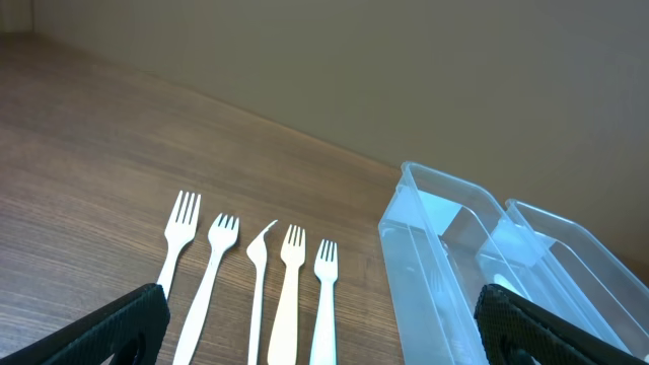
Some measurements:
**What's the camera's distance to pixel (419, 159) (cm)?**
63.6

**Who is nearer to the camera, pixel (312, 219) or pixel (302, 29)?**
pixel (312, 219)

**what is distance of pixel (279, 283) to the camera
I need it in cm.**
31.6

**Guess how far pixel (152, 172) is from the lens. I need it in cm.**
37.9

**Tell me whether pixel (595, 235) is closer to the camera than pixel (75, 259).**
no

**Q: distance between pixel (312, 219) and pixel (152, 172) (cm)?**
19.6

